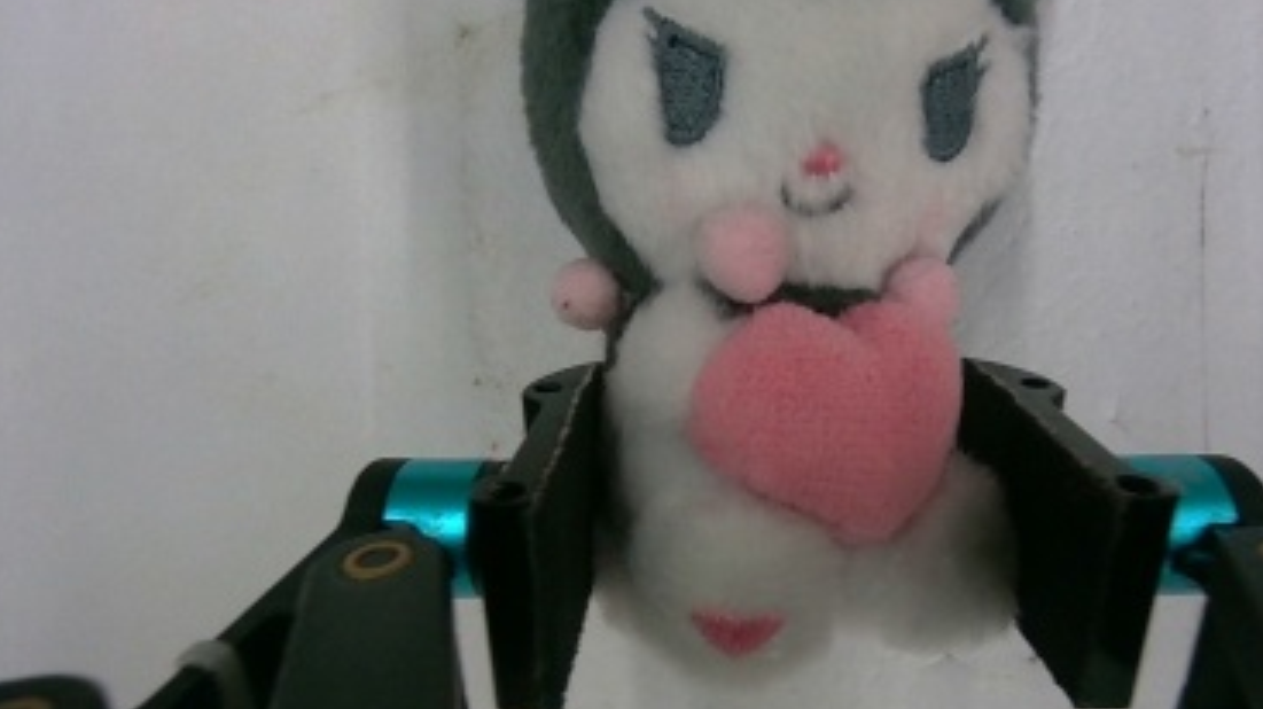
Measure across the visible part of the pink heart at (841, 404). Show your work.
Physical size ≈ 2.3 cm
Endpoints: (727, 339), (942, 462)
Size in the image = √((942 - 727)² + (462 - 339)²) = 248 px
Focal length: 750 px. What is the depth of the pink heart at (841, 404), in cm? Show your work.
Depth = focal length · physical size / size in the image = 750 · 2.3 / 248 = 7.0 cm
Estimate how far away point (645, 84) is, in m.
0.074
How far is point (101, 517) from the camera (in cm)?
13.9
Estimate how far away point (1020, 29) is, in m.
0.079
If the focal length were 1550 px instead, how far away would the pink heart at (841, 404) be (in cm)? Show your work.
Depth = focal length · physical size / size in the image = 1550 · 2.3 / 248 = 14.4 cm
